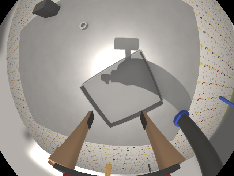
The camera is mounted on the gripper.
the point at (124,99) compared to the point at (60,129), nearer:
the point at (124,99)
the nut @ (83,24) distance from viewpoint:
19.8 centimetres
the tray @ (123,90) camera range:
26.4 centimetres
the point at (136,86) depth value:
25.7 centimetres
